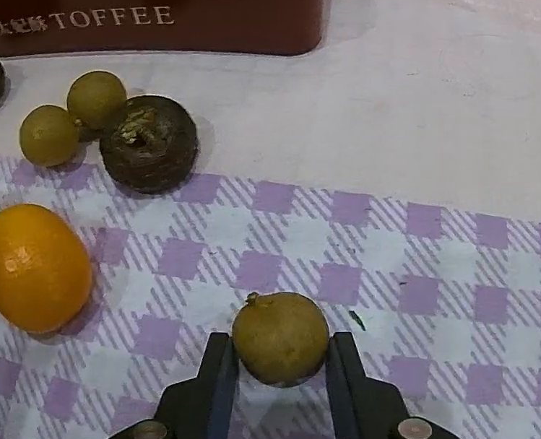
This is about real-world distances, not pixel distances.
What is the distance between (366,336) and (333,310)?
0.01 metres

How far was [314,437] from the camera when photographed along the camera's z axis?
4.55 inches

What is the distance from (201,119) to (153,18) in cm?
5.2

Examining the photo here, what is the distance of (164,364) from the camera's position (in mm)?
126

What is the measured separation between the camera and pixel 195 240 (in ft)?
0.47

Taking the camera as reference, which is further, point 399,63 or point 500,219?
point 399,63

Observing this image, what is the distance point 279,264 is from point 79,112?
0.09 m

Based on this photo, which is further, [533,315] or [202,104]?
[202,104]

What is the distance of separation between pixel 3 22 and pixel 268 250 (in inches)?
6.75

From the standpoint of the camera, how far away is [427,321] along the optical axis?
12.9 cm

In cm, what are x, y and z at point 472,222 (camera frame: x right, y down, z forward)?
(7.0, 0.1, 14.3)

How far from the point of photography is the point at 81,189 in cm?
15.5

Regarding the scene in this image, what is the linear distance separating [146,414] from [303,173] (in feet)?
0.31

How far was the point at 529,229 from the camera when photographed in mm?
141

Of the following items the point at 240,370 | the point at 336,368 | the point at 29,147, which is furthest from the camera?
the point at 29,147

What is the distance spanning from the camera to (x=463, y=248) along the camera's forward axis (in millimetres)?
139

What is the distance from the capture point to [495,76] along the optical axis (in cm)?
17.5

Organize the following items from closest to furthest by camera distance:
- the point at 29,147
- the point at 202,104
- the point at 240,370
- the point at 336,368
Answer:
the point at 336,368 → the point at 240,370 → the point at 29,147 → the point at 202,104

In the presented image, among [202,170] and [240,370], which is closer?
[240,370]

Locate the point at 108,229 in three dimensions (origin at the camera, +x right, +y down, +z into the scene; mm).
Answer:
(-56, 3, 147)

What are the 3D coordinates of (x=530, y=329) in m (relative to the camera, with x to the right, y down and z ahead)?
(0.086, 0.036, 0.125)

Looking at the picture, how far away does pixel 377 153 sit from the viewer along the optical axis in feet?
0.52
